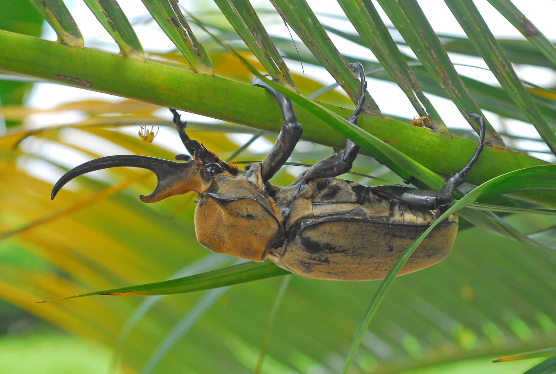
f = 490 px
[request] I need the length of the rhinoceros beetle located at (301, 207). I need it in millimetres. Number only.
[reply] 99
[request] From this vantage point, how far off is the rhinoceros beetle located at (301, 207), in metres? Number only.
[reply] 0.131
